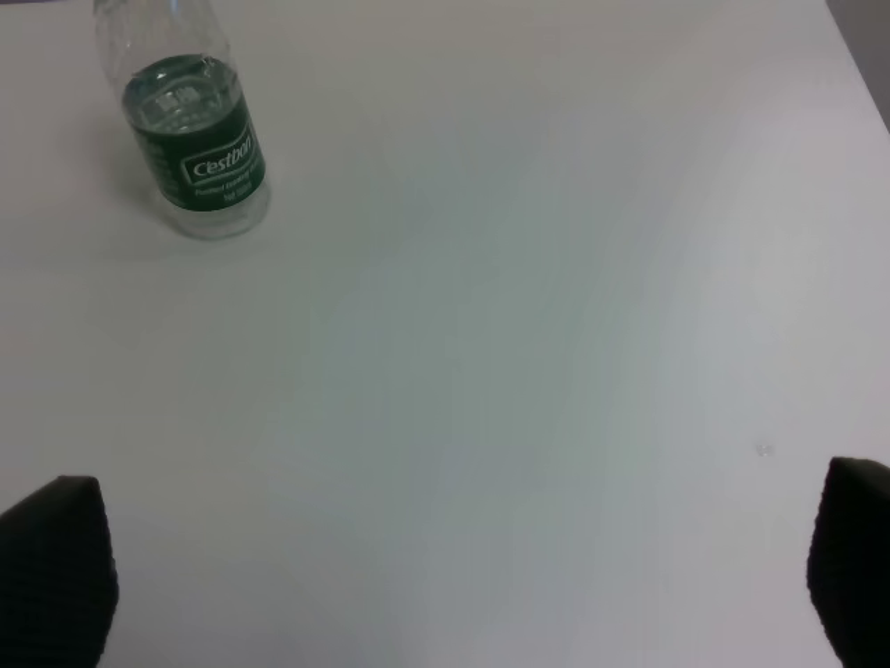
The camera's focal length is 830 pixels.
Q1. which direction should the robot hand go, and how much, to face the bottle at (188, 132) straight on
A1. Go 125 millimeters left and 11 millimeters up.

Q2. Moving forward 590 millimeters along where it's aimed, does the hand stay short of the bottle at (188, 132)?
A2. No

